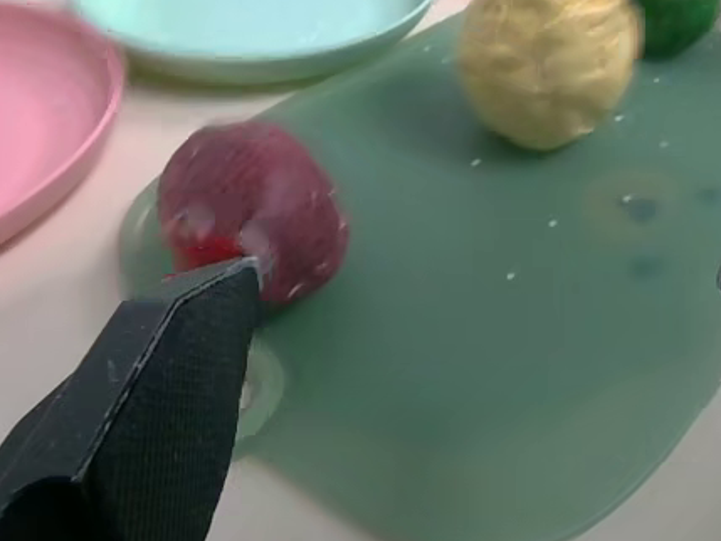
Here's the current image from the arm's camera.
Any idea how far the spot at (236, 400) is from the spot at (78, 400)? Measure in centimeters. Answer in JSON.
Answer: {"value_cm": 2.9}
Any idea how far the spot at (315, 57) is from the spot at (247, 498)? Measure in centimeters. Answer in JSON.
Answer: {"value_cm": 19.1}
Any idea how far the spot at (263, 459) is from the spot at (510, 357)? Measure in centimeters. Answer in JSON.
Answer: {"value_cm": 7.6}
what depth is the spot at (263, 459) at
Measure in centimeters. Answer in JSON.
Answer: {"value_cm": 18.2}
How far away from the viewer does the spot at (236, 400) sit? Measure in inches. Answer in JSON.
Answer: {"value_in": 3.7}
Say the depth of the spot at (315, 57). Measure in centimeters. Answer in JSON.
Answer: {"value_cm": 29.2}
